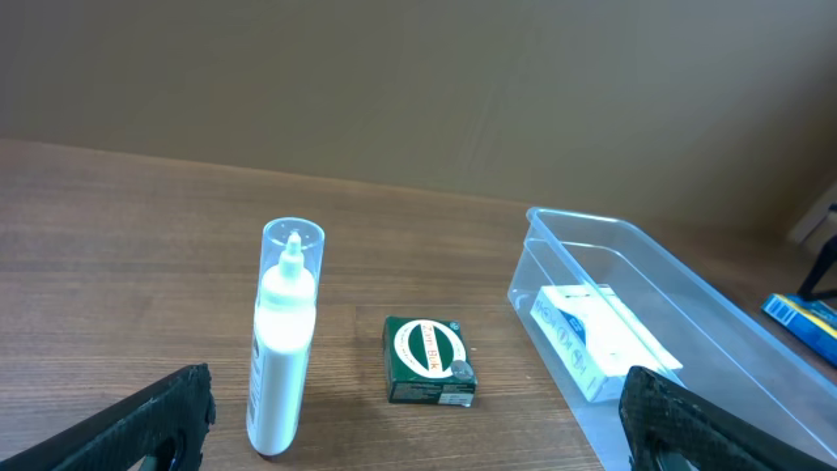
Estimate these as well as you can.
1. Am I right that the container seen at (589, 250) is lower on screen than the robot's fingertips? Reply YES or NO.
NO.
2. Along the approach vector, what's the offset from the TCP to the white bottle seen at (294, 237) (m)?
Something like 0.11 metres.
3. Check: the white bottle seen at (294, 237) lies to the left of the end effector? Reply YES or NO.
YES
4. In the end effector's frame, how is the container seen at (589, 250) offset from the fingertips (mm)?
The fingertips will meet the container seen at (589, 250) after a gripper-frame move of 180 millimetres to the right, 139 millimetres down and 326 millimetres forward.
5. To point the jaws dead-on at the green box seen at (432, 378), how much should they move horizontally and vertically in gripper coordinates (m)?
It's 0.01 metres to the right and 0.15 metres down in the gripper's frame.
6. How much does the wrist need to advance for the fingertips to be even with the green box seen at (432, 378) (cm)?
15 centimetres forward.
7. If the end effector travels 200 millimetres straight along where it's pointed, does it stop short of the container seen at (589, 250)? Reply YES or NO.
YES
